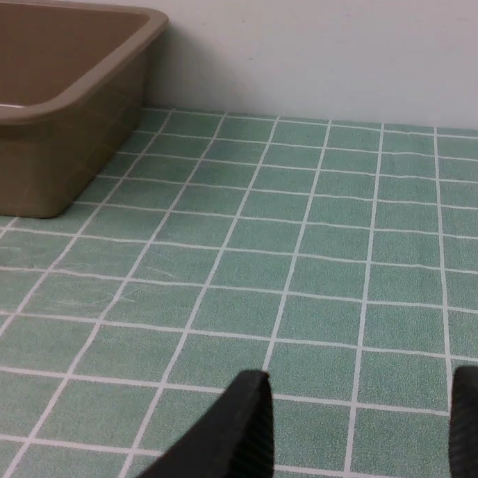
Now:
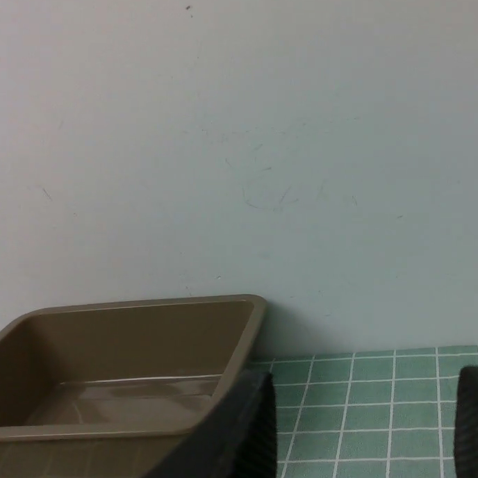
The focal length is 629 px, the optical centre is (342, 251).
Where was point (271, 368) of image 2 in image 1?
[168, 118]
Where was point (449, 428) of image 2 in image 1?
[386, 201]
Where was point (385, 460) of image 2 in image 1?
[298, 224]
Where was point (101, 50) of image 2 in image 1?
out of view
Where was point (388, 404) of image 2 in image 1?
[312, 170]
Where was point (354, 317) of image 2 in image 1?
[285, 67]
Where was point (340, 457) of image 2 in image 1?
[241, 215]
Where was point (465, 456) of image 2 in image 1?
on the gripper
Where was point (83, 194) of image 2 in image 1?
out of view
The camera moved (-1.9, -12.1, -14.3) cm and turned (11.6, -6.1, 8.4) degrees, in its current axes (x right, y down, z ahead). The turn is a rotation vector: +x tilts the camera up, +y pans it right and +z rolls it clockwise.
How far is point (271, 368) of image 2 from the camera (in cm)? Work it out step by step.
Same point in image 1: (168, 118)
Lens distortion: small
Corrected for the turn = (168, 118) rotated by (-11.6, 6.1, -8.4) degrees = (233, 269)
Shift in y = 269 − 368 = -99 px
Pixels from centre = 269 − 251 = 18 px
Depth = (focal length × move down − pixels from centre × move ahead) / shift = (629 × (-12.1) − 18 × (-14.3)) / (-99) = (-7610.9 − (-257.4)) / (-99) = -7353.5 / (-99) = 74.3 cm
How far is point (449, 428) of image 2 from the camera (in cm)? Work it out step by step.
Same point in image 1: (386, 201)
Lens distortion: small
Corrected for the turn = (386, 201) rotated by (-11.6, 6.1, -8.4) degrees = (456, 318)
Shift in y = 318 − 428 = -110 px
Pixels from centre = 318 − 251 = 67 px
Depth = (focal length × move down − pixels from centre × move ahead) / shift = (629 × (-12.1) − 67 × (-14.3)) / (-110) = (-7610.9 − (-958.1)) / (-110) = -6652.8 / (-110) = 60.5 cm
